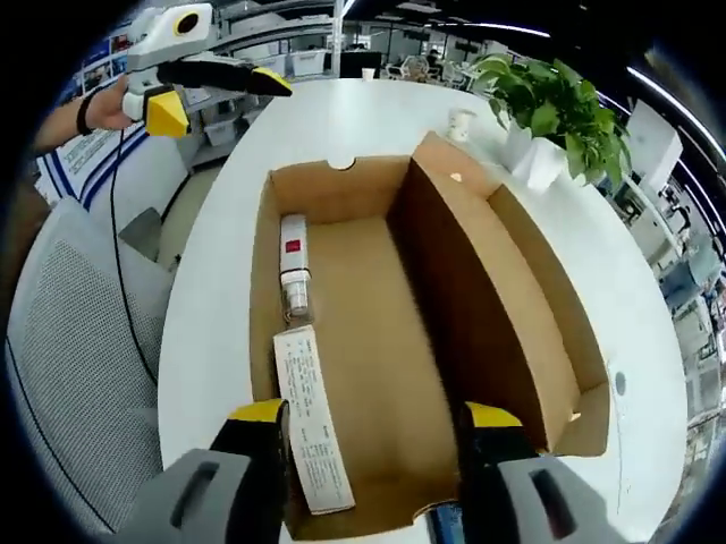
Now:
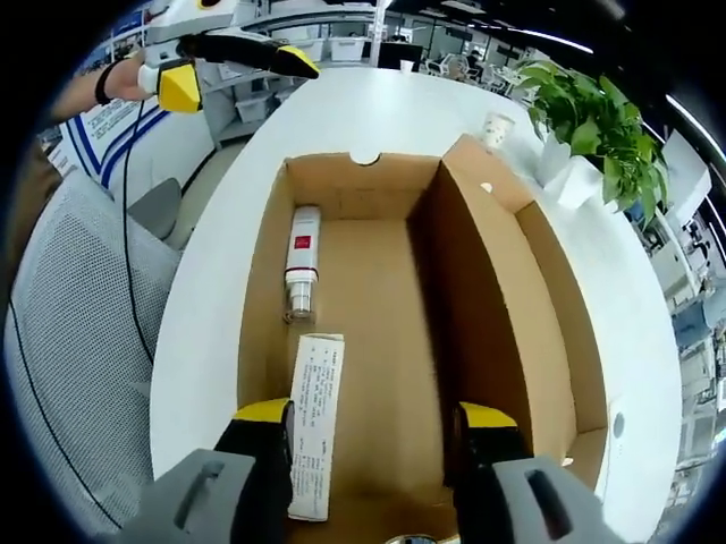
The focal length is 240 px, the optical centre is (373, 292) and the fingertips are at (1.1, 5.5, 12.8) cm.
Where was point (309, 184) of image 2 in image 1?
[292, 193]
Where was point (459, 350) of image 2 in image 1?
[453, 330]
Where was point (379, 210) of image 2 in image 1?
[359, 210]
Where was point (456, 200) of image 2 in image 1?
[430, 192]
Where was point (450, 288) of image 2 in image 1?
[436, 273]
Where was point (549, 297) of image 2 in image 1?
[532, 274]
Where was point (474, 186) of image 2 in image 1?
[445, 178]
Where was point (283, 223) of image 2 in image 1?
[272, 231]
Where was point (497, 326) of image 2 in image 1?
[488, 305]
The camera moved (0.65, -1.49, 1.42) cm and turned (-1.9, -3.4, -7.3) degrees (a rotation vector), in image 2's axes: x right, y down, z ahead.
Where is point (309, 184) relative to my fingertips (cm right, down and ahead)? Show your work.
In image 1: (292, 193)
Lens distortion: small
Without the rotation = (292, 193) rotated by (1.9, 3.4, 7.3) degrees = (320, 177)
Disparity in x = 320 - 309 = 11 px
Pixels from centre = 320 - 373 = -53 px
Depth = (focal length * move right - pixels from centre * move ahead) / disparity = (240 * 0.65 - (-53) * 1.42) / 11 = (156 - (-75.26)) / 11 = 231.26 / 11 = 21.0 cm
Right of the camera ≈ -6.3 cm
Down from the camera ≈ -10.6 cm
Offset = (right, down, depth) - fingertips = (-6.3, -10.6, 21.0) - (1.1, 5.5, 12.8) = (-7.4, -16.1, 8.2) cm
If I closed now, would that point be between the fingertips? no
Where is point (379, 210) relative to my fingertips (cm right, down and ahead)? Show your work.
In image 1: (359, 210)
Lens distortion: small
Without the rotation = (359, 210) rotated by (1.9, 3.4, 7.3) degrees = (384, 201)
Disparity in y = 201 - 210 = -9 px, too small to triangulate
Estimated depth ≈ 25.4 cm
Right of the camera ≈ 0.6 cm
Down from the camera ≈ -9.1 cm
Offset = (right, down, depth) - fingertips = (0.6, -9.1, 25.4) - (1.1, 5.5, 12.8) = (-0.5, -14.6, 12.6) cm
If I closed now, would that point be between the fingertips? no
